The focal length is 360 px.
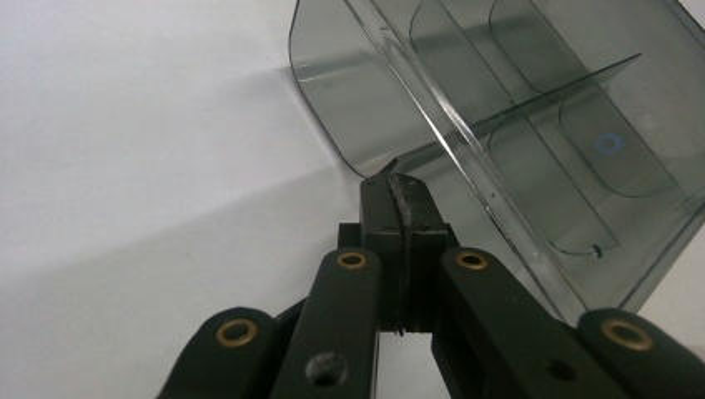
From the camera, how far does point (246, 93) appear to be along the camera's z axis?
12.9 cm

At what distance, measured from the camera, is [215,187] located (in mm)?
111

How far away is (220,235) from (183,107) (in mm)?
46

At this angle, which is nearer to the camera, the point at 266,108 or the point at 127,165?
the point at 127,165

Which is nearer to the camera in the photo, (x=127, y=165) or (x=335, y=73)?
(x=127, y=165)

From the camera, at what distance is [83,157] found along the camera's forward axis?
0.101m

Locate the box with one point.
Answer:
[532, 125]

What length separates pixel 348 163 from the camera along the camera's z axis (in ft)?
0.413

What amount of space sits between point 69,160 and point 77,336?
48mm

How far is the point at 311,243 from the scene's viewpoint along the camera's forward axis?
0.115m

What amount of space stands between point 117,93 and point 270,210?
0.060 metres

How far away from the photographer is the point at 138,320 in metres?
0.091

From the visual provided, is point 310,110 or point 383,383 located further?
point 310,110

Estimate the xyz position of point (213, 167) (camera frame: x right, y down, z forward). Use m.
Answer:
(-0.044, -0.010, 0.114)

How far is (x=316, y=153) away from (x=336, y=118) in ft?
0.048

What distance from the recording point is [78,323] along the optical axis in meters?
0.086

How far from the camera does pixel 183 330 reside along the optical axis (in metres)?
0.093

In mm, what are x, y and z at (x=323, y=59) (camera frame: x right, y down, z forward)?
(-11, -53, 135)
